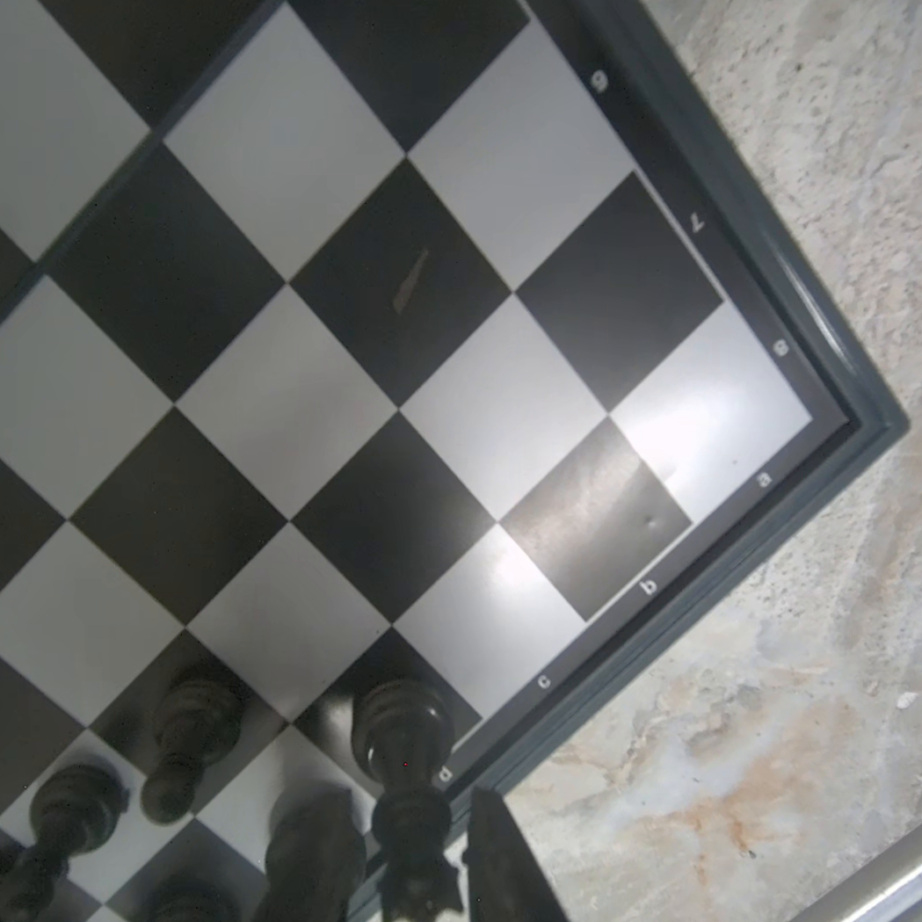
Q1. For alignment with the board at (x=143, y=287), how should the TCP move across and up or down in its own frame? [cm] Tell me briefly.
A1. Go 4.3 cm left and 7.1 cm up.

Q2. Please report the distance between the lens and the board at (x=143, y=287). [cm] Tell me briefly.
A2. It's about 9.8 cm away.

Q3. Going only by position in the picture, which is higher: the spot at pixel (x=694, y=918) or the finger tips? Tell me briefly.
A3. In the picture, the finger tips appear higher than the spot at pixel (x=694, y=918).

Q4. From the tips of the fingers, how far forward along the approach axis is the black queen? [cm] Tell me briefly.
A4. Around 1.6 cm to go.

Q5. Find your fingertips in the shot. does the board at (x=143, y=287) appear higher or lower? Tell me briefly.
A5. In the shot, the board at (x=143, y=287) appears higher than the fingertips.

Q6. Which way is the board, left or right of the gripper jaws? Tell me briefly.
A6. The answer is left.

